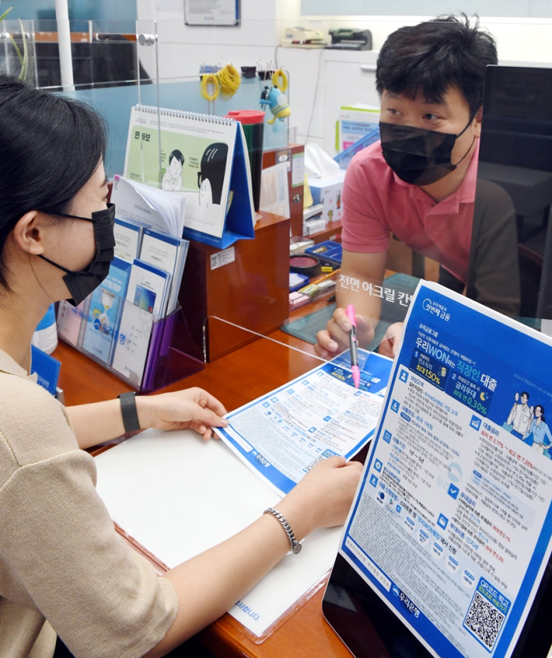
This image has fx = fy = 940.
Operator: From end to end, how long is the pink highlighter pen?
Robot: Roughly 0.13 m
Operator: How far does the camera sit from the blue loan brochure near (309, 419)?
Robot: Roughly 1.32 m
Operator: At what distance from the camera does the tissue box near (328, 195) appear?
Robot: Roughly 1.95 m
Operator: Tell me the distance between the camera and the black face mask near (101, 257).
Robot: Roughly 1.23 m
